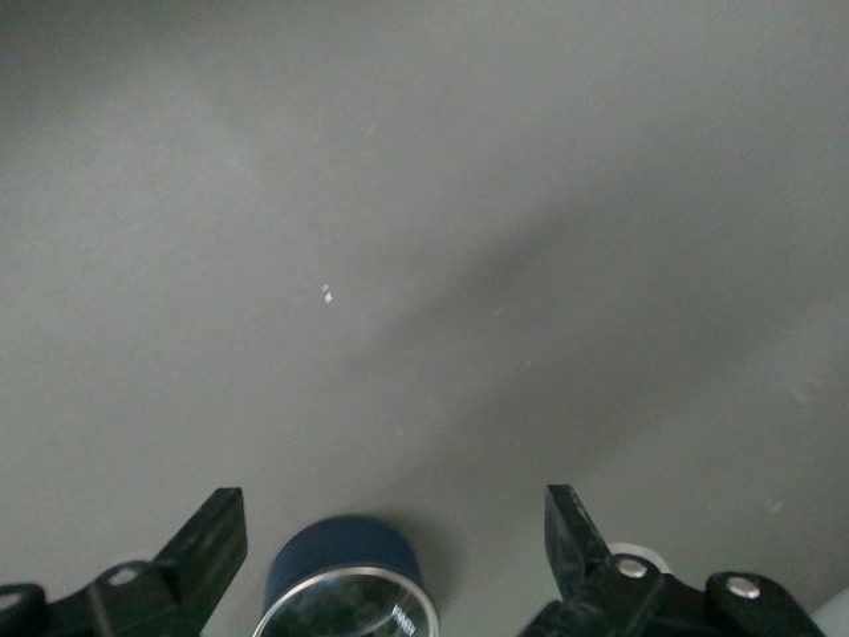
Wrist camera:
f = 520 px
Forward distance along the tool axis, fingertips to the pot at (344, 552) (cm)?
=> 29.9 centimetres
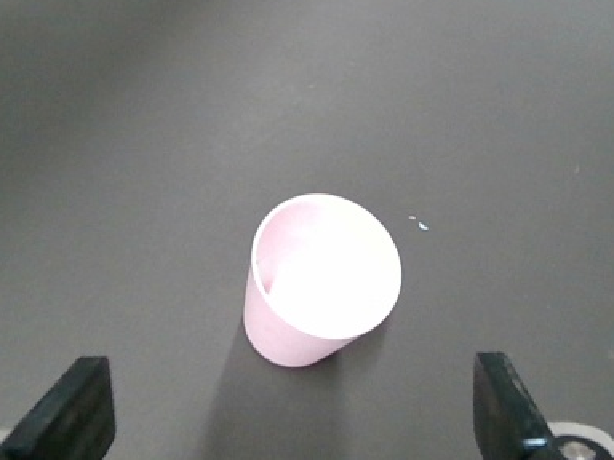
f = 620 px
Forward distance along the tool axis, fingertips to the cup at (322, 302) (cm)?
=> 20.6 centimetres
